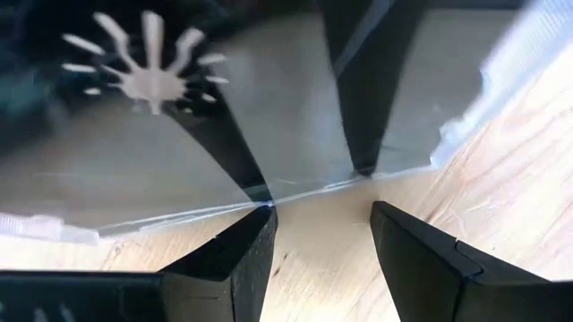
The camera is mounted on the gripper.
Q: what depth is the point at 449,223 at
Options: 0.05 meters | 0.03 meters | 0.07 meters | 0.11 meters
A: 0.11 meters
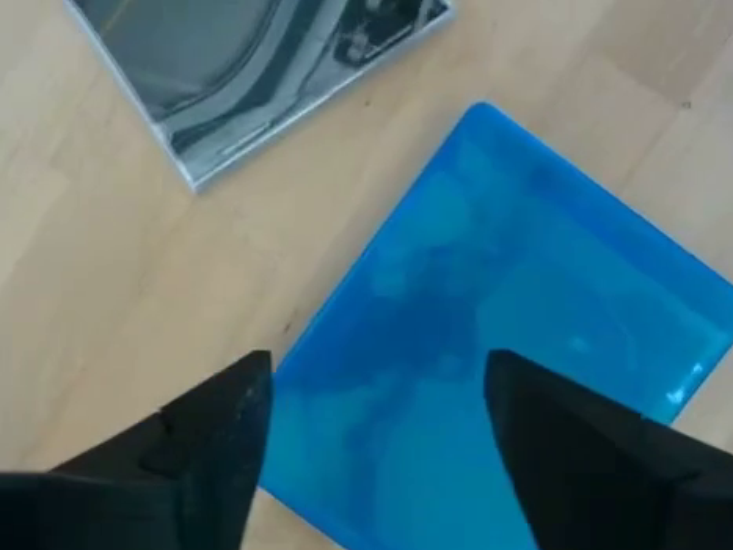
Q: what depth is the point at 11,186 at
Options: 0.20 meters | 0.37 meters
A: 0.20 meters
